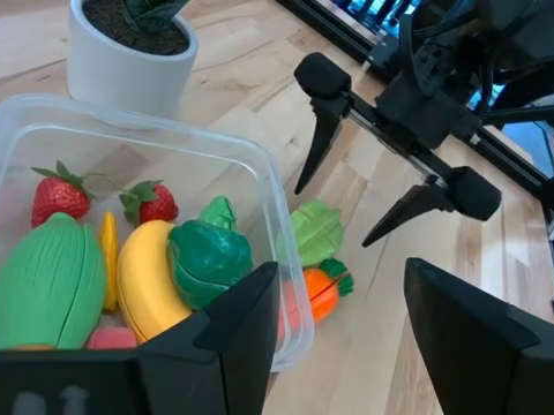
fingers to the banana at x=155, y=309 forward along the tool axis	3.2 in
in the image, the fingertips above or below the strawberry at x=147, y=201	below
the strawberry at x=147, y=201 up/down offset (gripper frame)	down by 1.0 in
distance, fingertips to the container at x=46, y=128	8.2 in
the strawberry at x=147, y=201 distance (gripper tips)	7.5 in
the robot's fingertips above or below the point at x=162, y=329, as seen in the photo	above
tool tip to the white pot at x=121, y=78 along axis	8.0 in
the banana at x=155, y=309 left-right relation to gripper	left
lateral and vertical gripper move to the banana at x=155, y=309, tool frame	left by 3.8 in, down by 2.7 in
